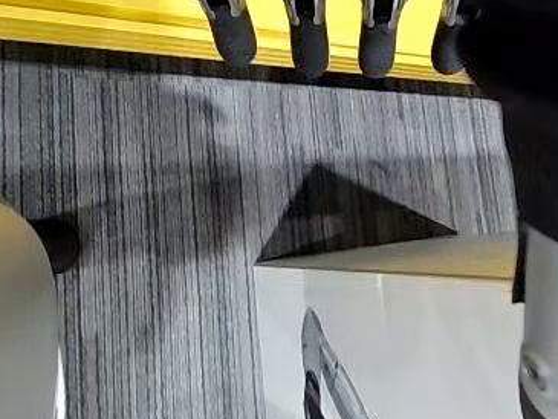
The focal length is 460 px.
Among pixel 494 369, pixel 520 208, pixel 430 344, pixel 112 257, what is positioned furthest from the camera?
pixel 112 257

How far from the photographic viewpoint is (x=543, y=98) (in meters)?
0.06

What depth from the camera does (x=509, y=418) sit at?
0.21 meters

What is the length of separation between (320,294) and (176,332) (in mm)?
251

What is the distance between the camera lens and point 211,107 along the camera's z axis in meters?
0.65

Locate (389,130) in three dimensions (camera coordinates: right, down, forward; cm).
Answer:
(17.6, -12.6, 71.2)

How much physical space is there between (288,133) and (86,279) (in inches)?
12.12

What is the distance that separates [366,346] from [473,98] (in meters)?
0.59

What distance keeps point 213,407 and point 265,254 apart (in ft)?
0.64

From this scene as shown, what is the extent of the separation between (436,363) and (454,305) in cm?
4.4

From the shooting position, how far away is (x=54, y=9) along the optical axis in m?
0.42

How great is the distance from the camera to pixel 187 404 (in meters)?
0.60

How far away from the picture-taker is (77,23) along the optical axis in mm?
430

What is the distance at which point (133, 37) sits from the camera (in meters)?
0.46

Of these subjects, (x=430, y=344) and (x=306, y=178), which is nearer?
(x=430, y=344)

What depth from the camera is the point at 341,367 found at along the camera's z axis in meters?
0.39

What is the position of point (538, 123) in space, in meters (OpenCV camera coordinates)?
(0.037, -0.012, 0.059)

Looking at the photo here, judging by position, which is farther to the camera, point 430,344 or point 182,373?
point 182,373

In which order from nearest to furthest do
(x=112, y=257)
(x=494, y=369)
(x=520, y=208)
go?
(x=520, y=208) → (x=494, y=369) → (x=112, y=257)

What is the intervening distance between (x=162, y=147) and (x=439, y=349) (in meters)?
0.46

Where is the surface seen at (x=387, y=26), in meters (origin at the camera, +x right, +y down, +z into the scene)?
(0.034, -0.058, 0.140)

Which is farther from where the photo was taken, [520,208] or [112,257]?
[112,257]

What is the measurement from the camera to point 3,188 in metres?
0.58
